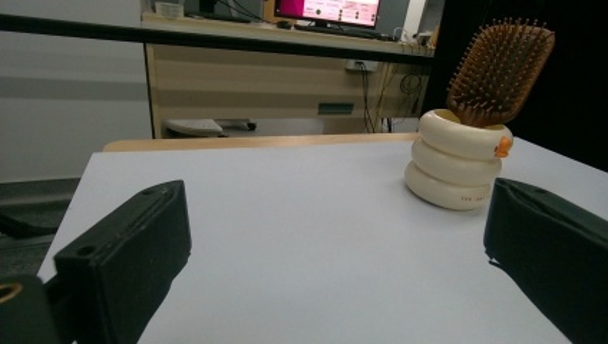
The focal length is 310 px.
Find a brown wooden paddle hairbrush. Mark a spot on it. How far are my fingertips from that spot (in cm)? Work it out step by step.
Where the fingertips would meet: pixel (332, 190), depth ≈ 11.2 cm
Brown wooden paddle hairbrush: pixel (509, 49), depth ≈ 34.5 cm
Ahead = object depth − fingertip depth = 34.5 − 11.2 = 23.3 cm
Right of the fingertips ≈ 22.1 cm
Down from the fingertips ≈ -14.4 cm
Distance = √(ahead² + right² + down²) = √(23.3² + 22.1² + (-14.4)²) = 35.2 cm
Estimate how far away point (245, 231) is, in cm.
28.1
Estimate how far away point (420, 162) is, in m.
0.362
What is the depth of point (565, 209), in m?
0.070
